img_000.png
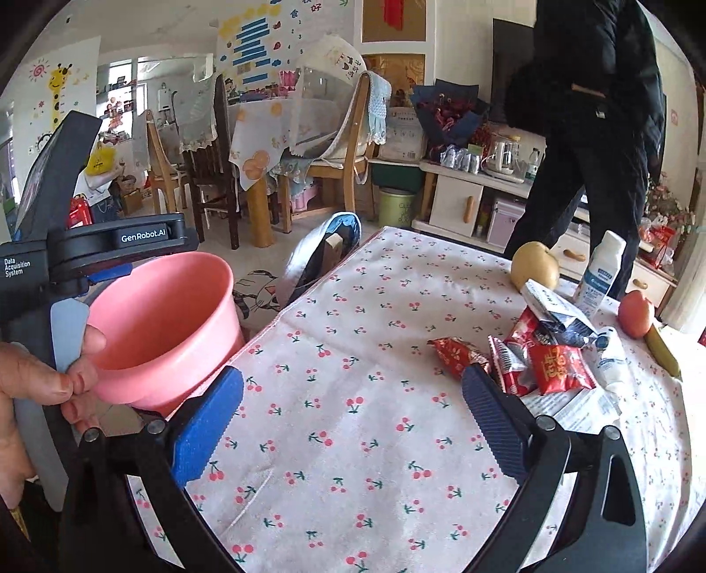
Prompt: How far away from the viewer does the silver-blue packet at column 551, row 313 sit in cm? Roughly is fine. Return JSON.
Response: {"value_cm": 22}

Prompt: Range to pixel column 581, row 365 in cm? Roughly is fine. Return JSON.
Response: {"value_cm": 20}

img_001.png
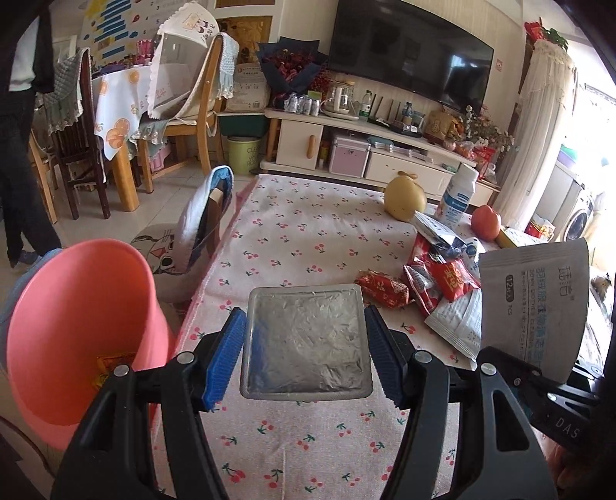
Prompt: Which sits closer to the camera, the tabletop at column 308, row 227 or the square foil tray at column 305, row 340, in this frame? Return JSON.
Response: {"value": "square foil tray"}

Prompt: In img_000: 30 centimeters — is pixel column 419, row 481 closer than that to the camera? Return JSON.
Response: {"value": true}

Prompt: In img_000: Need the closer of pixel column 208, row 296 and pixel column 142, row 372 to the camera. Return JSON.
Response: {"value": "pixel column 142, row 372"}

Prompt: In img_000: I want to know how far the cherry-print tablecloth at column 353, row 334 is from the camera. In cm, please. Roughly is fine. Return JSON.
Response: {"value_cm": 28}

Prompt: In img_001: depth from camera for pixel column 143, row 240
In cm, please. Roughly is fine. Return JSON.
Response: {"value_cm": 53}

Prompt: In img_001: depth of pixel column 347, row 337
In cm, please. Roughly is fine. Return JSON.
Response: {"value_cm": 11}

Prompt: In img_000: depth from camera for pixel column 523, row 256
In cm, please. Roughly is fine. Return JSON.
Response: {"value_cm": 33}

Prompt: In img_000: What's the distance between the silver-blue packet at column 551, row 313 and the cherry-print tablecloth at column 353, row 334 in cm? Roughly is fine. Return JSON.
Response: {"value_cm": 21}

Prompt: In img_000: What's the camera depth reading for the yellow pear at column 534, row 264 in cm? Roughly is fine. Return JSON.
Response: {"value_cm": 32}

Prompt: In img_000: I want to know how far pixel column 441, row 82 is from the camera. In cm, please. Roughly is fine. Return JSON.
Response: {"value_cm": 115}

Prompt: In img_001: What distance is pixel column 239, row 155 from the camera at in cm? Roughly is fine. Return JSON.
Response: {"value_cm": 135}

